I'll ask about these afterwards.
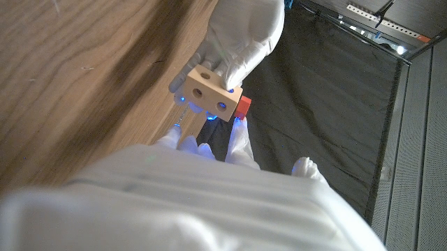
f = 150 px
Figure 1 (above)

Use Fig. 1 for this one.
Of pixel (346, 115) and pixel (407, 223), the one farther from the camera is pixel (407, 223).
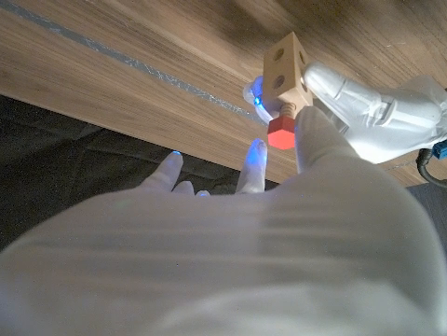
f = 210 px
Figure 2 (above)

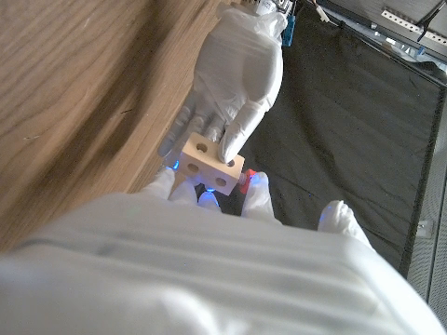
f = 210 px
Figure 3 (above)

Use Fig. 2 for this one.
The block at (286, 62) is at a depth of 19 cm.
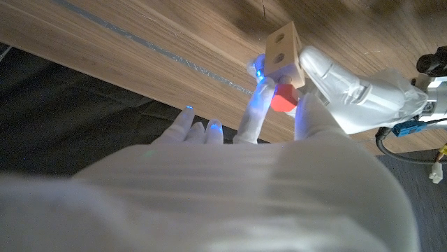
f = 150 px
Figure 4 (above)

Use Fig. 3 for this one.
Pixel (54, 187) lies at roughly 24 cm from the camera.
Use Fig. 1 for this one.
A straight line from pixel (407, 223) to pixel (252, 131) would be 137 cm long.
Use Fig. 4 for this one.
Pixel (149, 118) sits 56 cm from the camera.
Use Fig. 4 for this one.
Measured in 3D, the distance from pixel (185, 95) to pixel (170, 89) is 5 cm.
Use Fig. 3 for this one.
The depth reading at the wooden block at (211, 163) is 21 cm.
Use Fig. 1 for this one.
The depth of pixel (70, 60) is 15 cm.
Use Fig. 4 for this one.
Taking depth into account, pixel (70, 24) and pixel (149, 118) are 29 cm apart.
